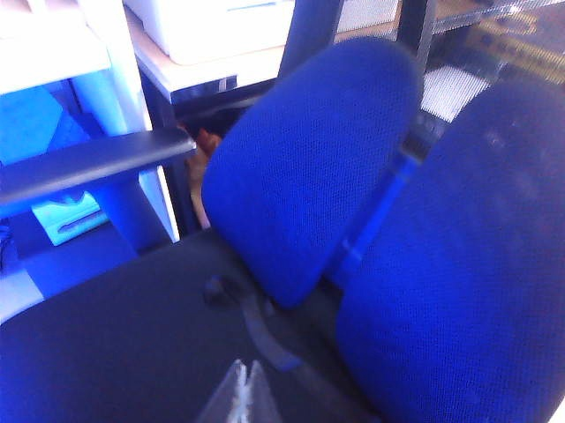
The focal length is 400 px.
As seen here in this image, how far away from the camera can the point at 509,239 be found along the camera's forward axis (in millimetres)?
280

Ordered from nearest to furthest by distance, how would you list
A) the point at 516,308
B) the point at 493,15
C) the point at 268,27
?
the point at 516,308
the point at 268,27
the point at 493,15

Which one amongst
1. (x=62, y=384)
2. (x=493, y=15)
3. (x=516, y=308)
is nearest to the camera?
(x=516, y=308)

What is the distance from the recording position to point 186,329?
519 mm

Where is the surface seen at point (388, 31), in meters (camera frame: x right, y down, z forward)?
(0.179, -0.316, 0.712)

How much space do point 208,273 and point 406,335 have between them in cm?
30.8

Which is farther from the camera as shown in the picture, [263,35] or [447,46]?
[447,46]

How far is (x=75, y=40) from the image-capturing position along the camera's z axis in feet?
1.695

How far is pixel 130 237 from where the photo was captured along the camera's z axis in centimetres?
61.6

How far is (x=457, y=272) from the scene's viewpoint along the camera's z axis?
0.315m

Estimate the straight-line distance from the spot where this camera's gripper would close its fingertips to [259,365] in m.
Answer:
0.423

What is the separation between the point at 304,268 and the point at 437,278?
0.590 ft

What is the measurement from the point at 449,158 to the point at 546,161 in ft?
0.208

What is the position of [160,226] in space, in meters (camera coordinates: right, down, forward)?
(-0.203, 0.025, 0.641)

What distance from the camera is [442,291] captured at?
1.080 ft

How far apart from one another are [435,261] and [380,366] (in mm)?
152

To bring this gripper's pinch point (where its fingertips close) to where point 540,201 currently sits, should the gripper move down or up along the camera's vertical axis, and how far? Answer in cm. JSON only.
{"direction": "up", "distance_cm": 4.3}

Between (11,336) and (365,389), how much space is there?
1.426 feet

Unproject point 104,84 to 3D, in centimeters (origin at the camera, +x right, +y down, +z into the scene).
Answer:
(-27.5, -19.0, 60.7)

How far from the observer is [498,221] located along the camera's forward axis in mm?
284

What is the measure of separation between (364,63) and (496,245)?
0.633ft

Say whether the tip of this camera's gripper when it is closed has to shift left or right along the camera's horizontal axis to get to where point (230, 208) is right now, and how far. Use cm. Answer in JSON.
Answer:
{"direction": "left", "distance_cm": 6.6}

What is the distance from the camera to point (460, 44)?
3.583 ft

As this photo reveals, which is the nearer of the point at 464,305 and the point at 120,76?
the point at 464,305

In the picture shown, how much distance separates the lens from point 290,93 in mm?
423

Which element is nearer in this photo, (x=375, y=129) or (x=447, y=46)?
(x=375, y=129)

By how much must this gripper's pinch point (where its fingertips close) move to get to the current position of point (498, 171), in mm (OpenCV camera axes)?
(155, -64, 184)
